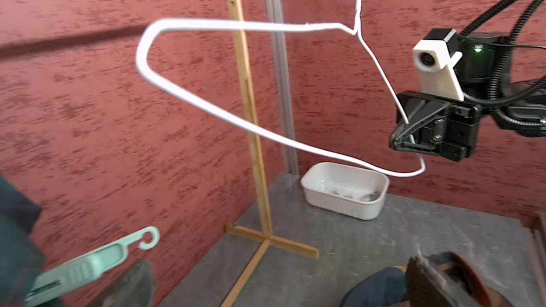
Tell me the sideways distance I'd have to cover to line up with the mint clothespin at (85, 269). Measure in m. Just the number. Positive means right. -0.105
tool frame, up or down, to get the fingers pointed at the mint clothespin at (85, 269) down
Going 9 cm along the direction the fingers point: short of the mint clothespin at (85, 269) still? no
